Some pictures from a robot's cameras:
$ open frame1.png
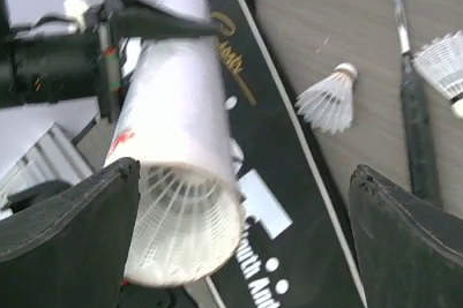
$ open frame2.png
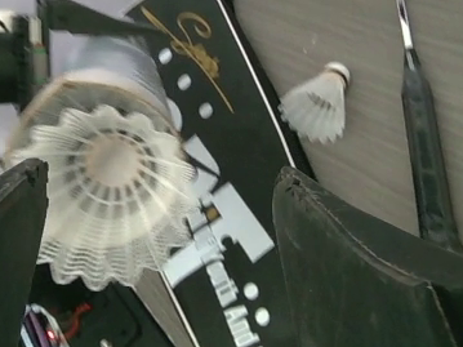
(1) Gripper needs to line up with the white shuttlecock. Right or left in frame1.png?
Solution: Right
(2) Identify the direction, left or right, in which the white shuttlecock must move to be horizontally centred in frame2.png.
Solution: Left
